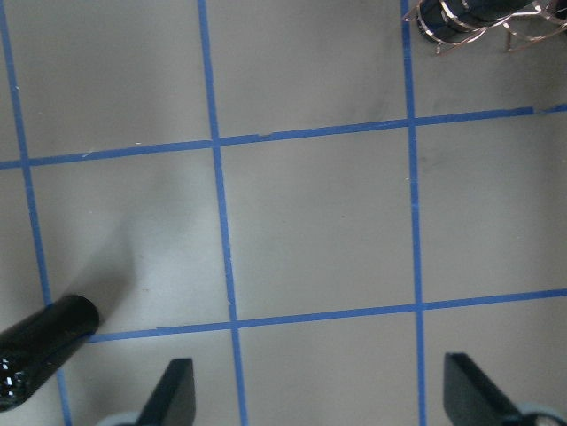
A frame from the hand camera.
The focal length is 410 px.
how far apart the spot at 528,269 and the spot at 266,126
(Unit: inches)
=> Estimated: 15 inches.
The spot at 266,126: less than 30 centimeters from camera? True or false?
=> False.
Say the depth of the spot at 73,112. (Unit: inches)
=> 20 inches from the camera.
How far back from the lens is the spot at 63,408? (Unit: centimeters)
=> The depth is 55 centimeters.
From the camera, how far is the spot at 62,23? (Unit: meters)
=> Its depth is about 0.49 meters.
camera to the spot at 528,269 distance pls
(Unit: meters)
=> Looks like 0.53 meters.
